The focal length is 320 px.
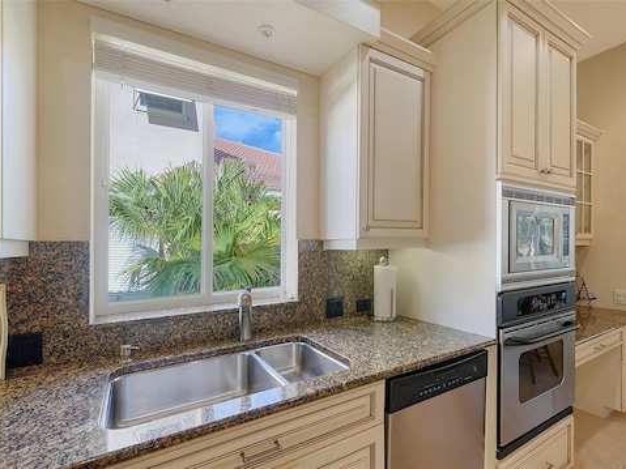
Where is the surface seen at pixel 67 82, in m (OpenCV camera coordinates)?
(-0.93, -0.57, 1.20)

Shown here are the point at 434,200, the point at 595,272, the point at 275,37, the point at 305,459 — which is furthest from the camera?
the point at 595,272

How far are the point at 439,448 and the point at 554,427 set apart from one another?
0.91 metres

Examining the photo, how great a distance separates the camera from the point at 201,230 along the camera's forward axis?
1.60m

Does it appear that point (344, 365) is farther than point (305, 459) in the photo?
Yes

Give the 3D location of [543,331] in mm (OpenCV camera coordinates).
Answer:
(1153, 484, 1641)

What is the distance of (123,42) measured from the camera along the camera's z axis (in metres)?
1.32

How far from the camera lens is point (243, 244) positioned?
68.2 inches

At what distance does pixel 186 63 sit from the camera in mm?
1472

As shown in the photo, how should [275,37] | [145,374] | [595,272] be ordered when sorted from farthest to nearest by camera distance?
[595,272] > [275,37] > [145,374]

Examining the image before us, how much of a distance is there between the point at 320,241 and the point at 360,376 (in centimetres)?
86

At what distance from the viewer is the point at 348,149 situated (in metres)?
1.57

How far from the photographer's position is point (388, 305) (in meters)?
1.79

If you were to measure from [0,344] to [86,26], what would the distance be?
1.19m

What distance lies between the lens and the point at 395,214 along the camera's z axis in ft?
5.29

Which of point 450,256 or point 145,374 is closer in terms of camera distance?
point 145,374

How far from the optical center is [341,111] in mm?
1621

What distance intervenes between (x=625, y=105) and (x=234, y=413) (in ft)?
12.1

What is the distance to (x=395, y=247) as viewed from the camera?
165cm

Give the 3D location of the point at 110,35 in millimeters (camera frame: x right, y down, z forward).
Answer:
(-809, -793, 1270)

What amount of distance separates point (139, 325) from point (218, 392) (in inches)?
16.8

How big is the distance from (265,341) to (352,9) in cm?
148

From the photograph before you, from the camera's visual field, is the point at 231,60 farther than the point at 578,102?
No
